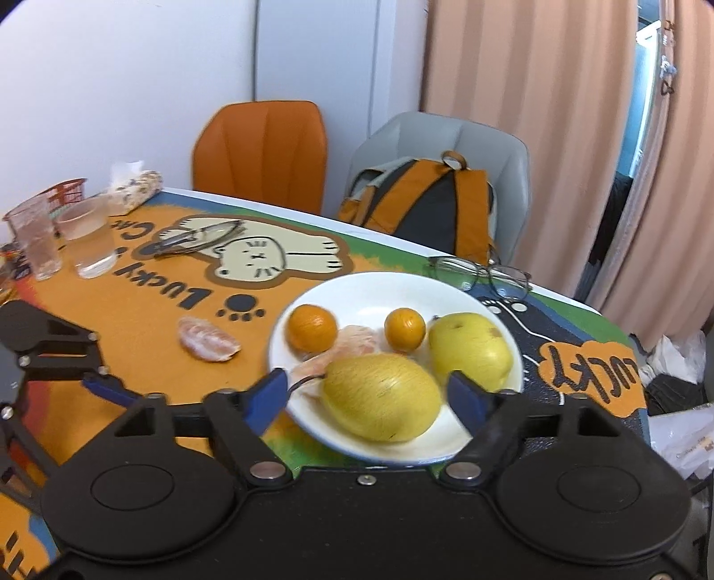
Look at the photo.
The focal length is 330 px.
What's farther from the viewpoint: the tissue pack seen at (134, 188) or the peeled citrus segment seen at (208, 342)? tissue pack
What's farther from the viewpoint: pixel (366, 412) or the white bowl seen at (357, 290)? white bowl seen at (357, 290)
What's farther from the viewpoint: pixel (387, 370) or the backpack seen at (429, 205)? backpack seen at (429, 205)
What's farther from the viewpoint: pixel (471, 110) or pixel (467, 273)? pixel (471, 110)
What's farther from the viewpoint: pixel (205, 338) or pixel (240, 42)? pixel (240, 42)
Please tell me the depth of pixel (462, 193) as seen from the camera. Give it in centimeters. Just the number. 66.3
What is the direct line distance between pixel (471, 110) and the peeled citrus segment seen at (208, 342)? Give it in centimeters. Just the number. 136.8
How distant is the tissue pack seen at (134, 188) from the backpack seen at (429, 205)? Give it in centimeters. Just the number. 62.1
